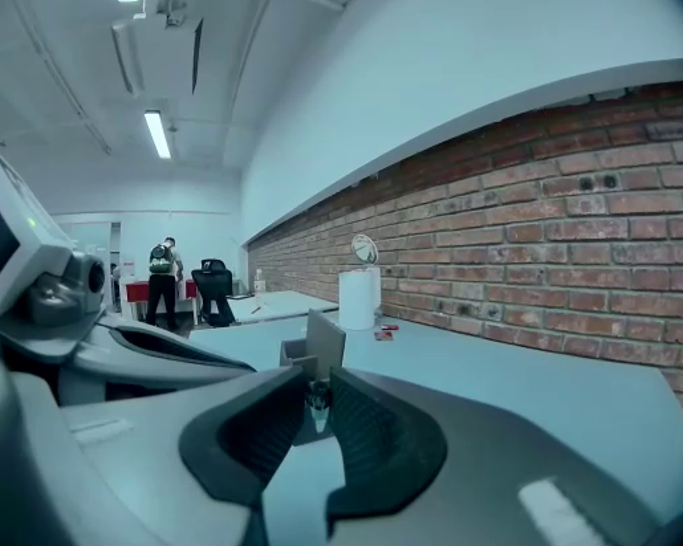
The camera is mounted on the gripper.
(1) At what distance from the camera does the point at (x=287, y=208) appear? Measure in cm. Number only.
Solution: 144.8
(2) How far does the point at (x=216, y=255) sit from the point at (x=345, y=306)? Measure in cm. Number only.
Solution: 352.8
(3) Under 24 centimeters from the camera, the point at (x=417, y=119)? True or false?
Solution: false
